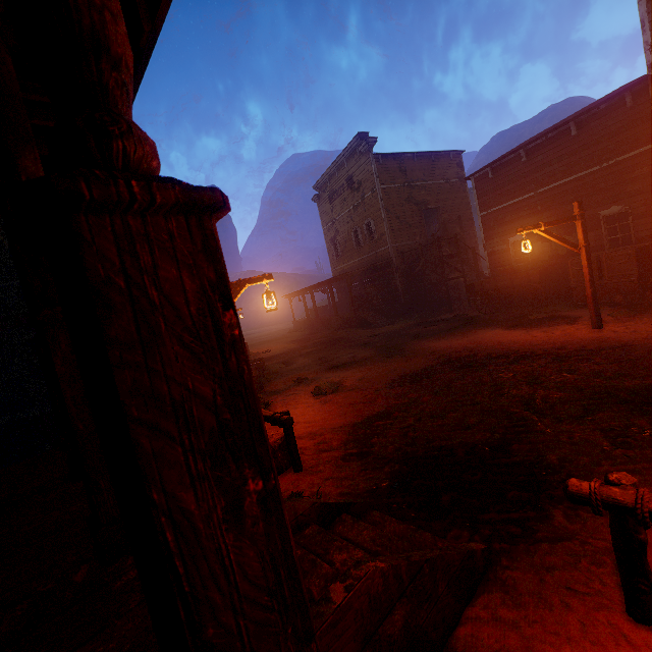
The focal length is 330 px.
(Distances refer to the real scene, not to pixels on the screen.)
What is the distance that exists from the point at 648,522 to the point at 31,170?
421 centimetres

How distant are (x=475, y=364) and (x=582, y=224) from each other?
4655 millimetres

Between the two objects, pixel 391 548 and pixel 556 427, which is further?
pixel 556 427

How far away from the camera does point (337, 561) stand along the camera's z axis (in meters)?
2.37

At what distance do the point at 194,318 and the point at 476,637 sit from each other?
277cm

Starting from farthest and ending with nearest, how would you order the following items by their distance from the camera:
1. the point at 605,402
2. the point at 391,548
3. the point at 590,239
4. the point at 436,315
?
the point at 436,315 > the point at 590,239 > the point at 605,402 > the point at 391,548

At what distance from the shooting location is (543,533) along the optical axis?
2.79 meters

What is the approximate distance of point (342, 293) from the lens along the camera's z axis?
30672mm

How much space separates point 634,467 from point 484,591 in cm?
222

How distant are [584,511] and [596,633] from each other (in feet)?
3.81

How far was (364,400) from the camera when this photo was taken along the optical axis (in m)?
7.18

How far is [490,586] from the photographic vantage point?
2432mm

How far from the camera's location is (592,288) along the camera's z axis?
8547mm

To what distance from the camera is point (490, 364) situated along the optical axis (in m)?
7.79

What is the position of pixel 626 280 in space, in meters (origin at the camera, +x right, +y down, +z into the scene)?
(10.03, -1.52, 10.90)

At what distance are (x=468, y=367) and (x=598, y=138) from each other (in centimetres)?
1154

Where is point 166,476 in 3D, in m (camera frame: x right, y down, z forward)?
(-0.31, 0.29, 0.63)

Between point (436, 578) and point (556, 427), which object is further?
point (556, 427)

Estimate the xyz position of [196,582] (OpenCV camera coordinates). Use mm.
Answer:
(-257, 507, 645)

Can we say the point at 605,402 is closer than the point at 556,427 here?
No

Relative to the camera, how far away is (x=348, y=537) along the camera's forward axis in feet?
9.20

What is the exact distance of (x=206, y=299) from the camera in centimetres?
71

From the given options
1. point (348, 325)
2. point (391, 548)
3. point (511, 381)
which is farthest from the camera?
point (348, 325)
